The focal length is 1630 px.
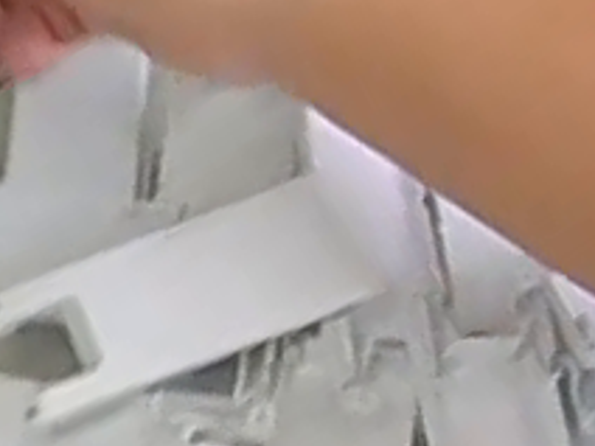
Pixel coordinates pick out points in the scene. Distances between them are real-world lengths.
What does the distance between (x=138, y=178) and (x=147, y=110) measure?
0.024m

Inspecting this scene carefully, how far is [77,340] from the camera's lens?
426 millimetres

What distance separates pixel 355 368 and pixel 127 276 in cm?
6.4

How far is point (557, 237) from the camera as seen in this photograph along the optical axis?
14.79 inches

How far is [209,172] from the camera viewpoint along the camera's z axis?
0.455 metres

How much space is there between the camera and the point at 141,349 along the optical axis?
417 millimetres

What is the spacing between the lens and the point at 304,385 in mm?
428

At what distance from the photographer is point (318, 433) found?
422 mm

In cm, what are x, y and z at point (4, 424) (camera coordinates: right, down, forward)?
(-7.7, 5.3, 42.3)

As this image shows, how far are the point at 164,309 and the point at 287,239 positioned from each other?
1.45 inches

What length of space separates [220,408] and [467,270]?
0.086 m

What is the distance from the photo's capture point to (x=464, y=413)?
424 millimetres

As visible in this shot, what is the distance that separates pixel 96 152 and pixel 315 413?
0.106 metres

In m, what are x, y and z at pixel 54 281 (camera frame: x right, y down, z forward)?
(-0.063, 0.015, 0.422)

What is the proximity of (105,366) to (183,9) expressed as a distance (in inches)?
3.99

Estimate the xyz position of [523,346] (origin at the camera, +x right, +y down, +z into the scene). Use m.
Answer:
(0.061, 0.033, 0.437)

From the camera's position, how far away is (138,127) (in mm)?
477

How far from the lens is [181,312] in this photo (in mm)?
420
